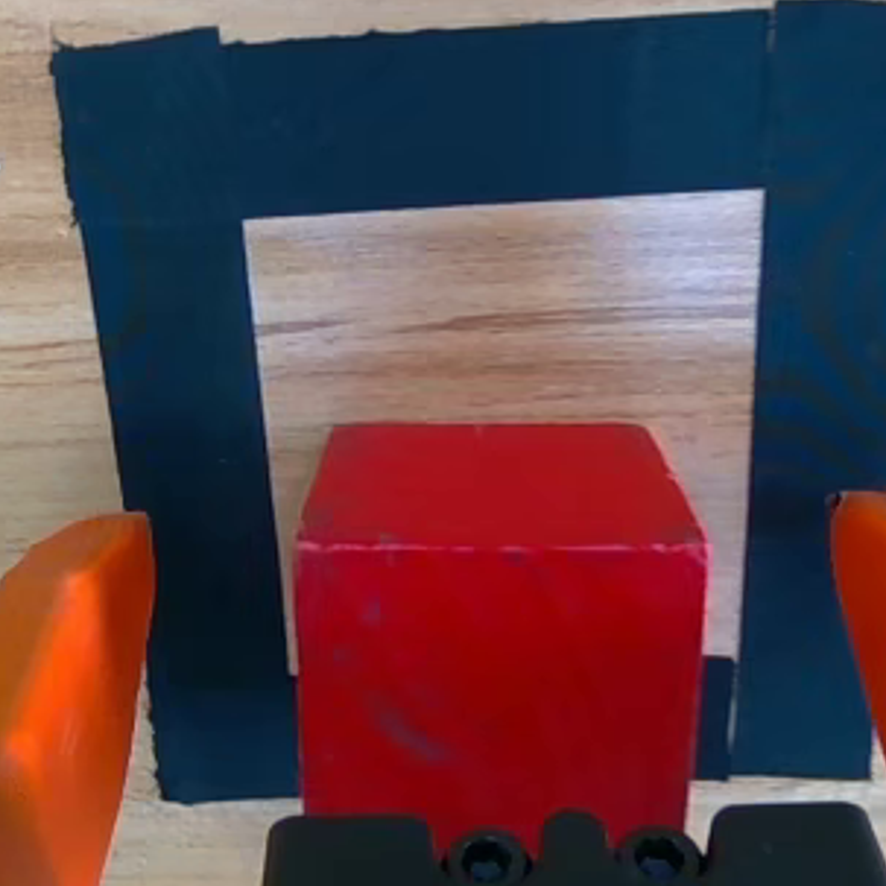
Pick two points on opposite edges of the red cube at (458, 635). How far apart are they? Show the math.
Physical size ≈ 4.2 cm
Edge pixels: (295, 633), (702, 638)
Size in pixels = √((702 − 295)² + (638 − 633)²) = 407 px
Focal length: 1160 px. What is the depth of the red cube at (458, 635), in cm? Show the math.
Depth = focal length × physical size ÷ size in pixels = 1160 × 4.2 ÷ 407 = 12.0 cm
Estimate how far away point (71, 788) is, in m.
0.114
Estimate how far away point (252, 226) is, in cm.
13.9
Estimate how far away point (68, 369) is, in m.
0.146
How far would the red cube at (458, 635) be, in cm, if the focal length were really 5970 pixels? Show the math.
Depth = focal length × physical size ÷ size in pixels = 5970 × 4.2 ÷ 407 = 61.6 cm
